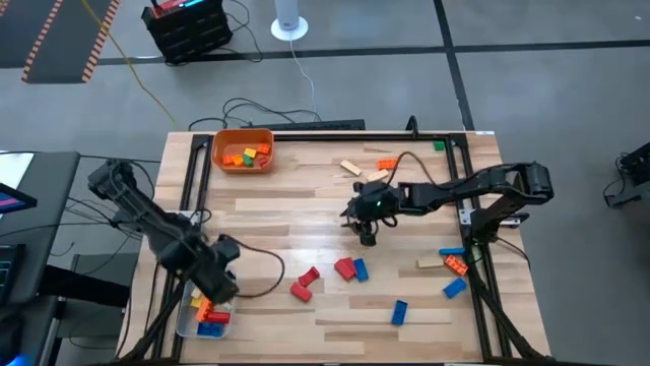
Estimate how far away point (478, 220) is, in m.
0.89
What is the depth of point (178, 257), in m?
0.61
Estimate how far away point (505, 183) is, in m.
0.67
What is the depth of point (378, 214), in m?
0.85
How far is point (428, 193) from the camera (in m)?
0.78
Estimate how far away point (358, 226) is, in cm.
89.7
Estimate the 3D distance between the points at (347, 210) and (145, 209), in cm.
52.3
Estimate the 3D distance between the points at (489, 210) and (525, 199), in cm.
19.3
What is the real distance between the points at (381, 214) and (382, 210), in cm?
1.0
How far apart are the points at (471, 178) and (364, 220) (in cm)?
27.1
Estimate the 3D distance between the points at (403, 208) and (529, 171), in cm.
27.9
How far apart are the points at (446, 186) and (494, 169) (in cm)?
10.8
